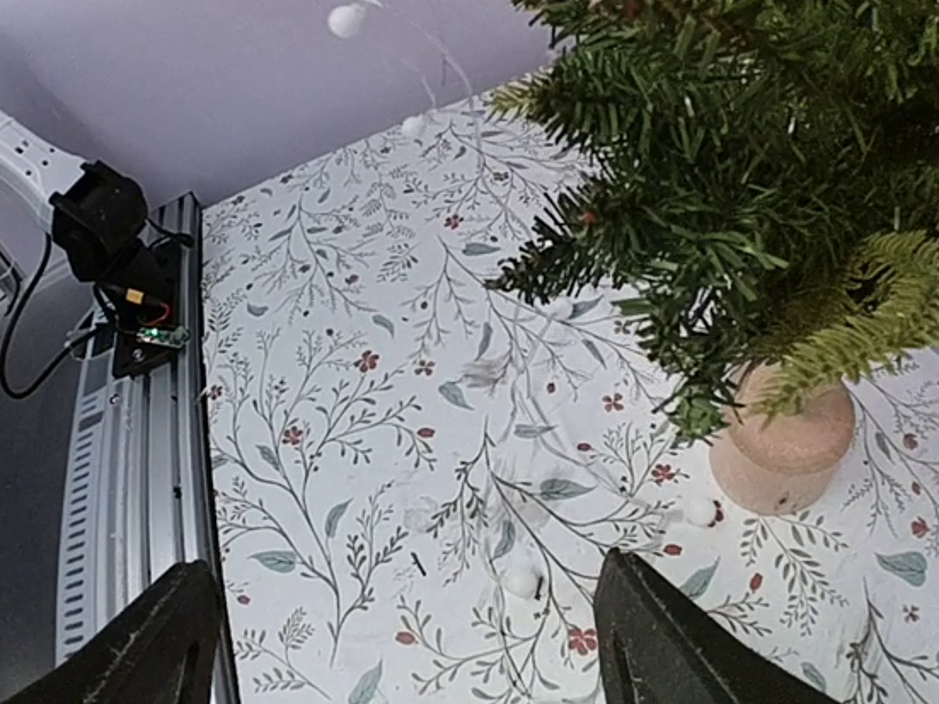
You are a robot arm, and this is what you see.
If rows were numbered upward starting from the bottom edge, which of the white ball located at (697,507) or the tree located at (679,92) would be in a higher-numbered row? the tree
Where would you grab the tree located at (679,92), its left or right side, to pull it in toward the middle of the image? left
